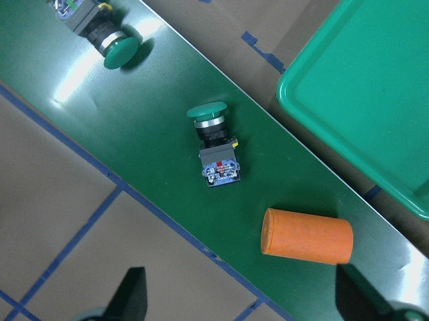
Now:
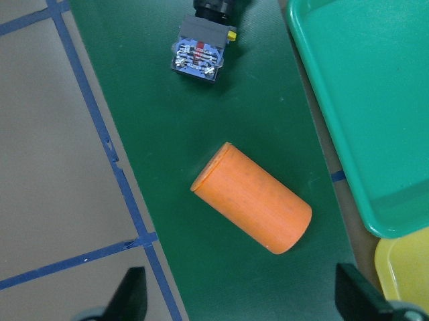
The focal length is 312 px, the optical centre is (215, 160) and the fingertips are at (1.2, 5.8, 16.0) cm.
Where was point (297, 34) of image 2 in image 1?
[290, 110]
